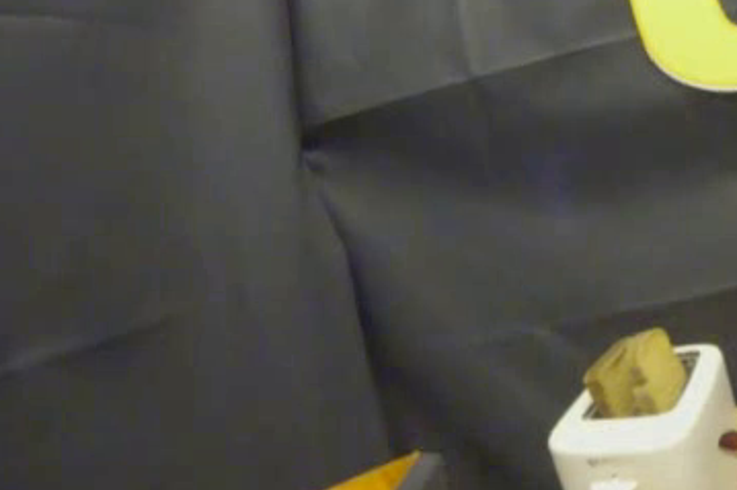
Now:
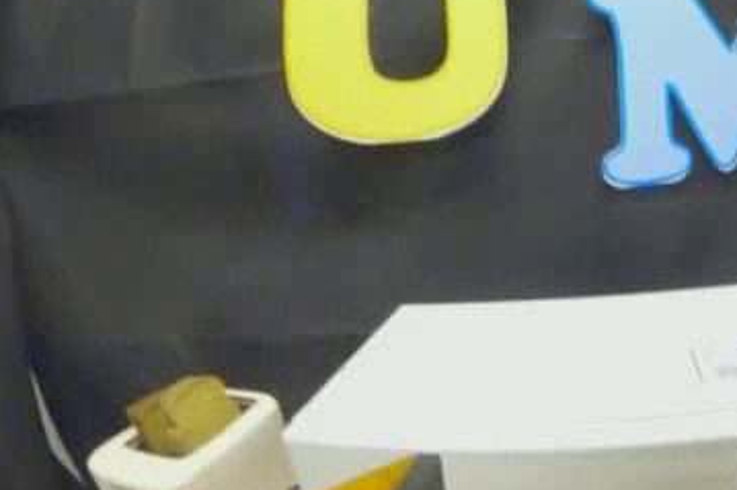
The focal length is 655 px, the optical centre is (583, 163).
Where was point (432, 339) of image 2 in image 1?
out of view
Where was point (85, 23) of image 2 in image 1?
[399, 20]
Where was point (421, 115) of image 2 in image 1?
out of view
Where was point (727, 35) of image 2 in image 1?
out of view
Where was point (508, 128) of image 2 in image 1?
out of view
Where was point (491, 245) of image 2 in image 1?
out of view
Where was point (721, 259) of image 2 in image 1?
out of view
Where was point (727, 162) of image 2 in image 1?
out of view
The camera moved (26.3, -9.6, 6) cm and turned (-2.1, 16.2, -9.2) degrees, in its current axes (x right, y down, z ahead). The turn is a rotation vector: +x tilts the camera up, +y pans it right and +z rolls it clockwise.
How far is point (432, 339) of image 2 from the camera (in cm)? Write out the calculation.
In image 1: out of view, so can't triangulate
Estimated depth: about 55.6 cm
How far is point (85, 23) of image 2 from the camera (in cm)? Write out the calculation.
In image 1: (399, 20)
Lens distortion: too large to triangulate
Estimated depth: about 73.8 cm
